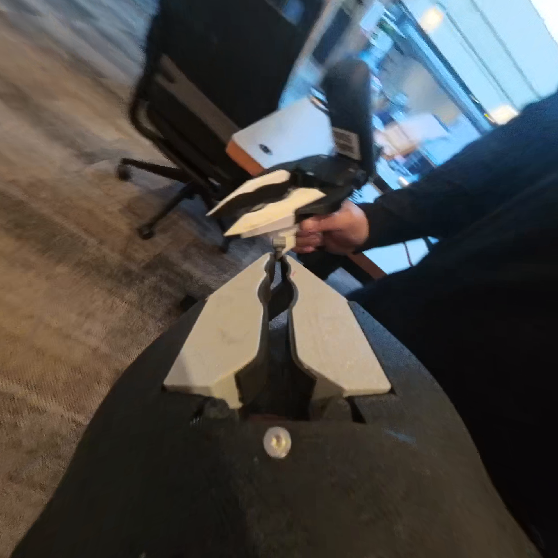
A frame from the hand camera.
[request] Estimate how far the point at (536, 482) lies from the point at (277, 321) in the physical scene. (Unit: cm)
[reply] 114.5 cm
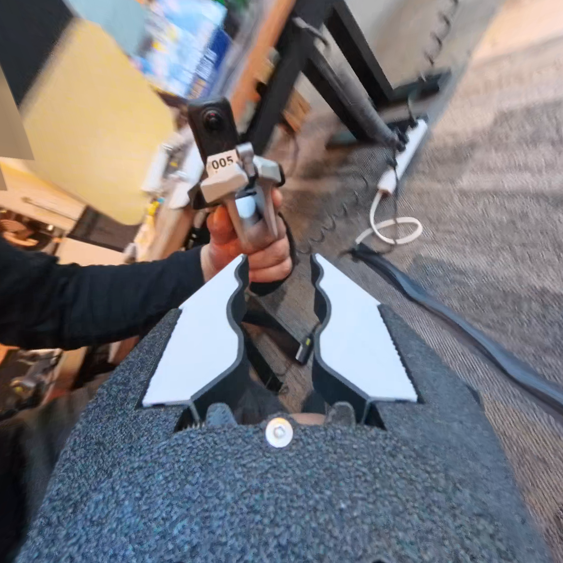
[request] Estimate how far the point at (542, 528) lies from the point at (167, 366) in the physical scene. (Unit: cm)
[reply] 77.1 cm
